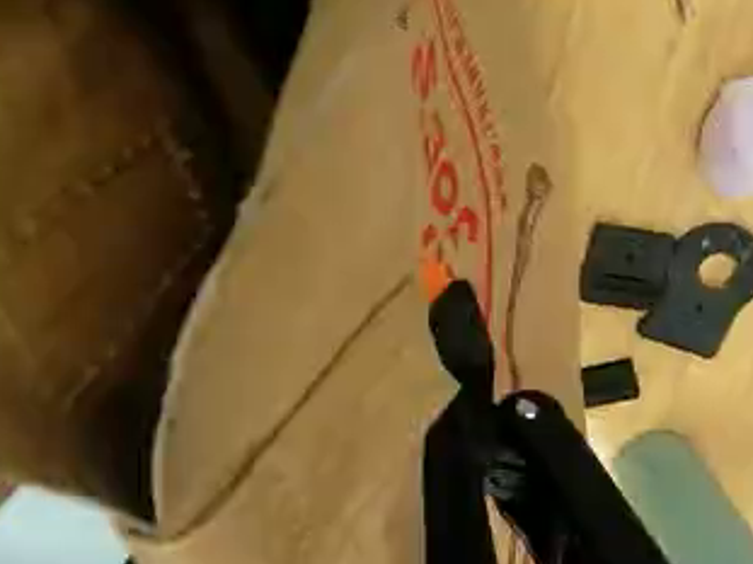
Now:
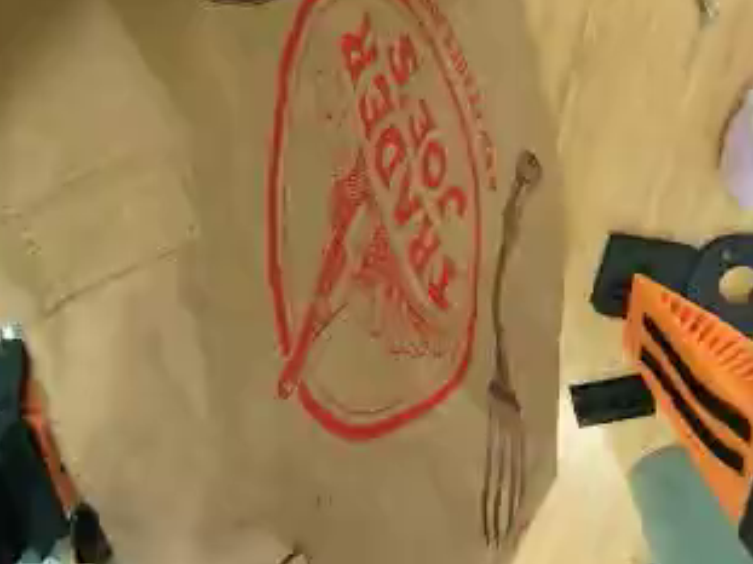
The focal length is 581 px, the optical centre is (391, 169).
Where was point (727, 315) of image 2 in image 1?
[707, 301]
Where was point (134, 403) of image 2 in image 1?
moved
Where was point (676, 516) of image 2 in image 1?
[661, 495]
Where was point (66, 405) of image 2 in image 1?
moved
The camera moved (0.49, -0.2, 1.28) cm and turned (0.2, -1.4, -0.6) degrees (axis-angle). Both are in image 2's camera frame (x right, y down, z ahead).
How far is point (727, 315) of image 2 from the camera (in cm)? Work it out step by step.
In image 1: (707, 301)
Lens distortion: small
With the camera's turn undone = (707, 301) rotated by (-0.2, 1.4, 0.6) degrees = (724, 308)
Parallax in y = 308 - 315 = -7 px, too small to triangulate
Depth ≈ 41.6 cm
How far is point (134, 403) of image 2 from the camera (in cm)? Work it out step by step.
In image 1: it moved, so can't triangulate
Depth ≈ 11.9 cm
